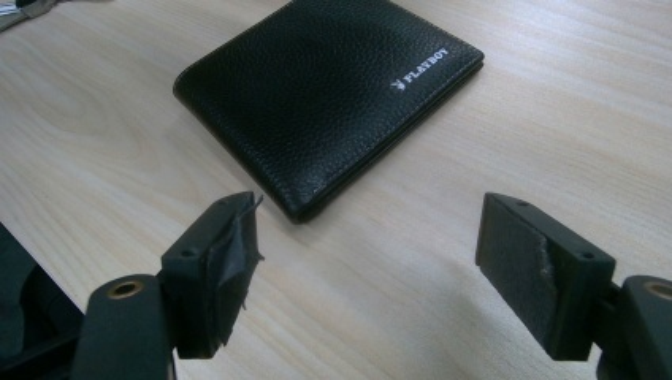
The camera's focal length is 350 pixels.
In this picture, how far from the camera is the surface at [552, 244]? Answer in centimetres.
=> 7 cm.
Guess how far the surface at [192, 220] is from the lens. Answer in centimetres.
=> 15 cm.
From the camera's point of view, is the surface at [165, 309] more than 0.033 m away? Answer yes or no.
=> Yes.
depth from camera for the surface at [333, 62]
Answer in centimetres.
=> 16 cm.
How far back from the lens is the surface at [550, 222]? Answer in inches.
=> 3 in.
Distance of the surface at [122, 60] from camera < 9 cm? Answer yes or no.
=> No.
